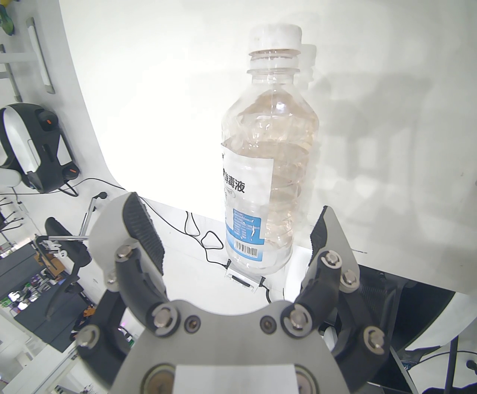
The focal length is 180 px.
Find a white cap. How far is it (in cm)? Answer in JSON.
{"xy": [274, 36], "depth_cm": 8.0}
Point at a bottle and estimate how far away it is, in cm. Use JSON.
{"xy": [269, 129], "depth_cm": 9.7}
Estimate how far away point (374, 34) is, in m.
0.10
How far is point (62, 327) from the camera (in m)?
3.94
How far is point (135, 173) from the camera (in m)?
0.27
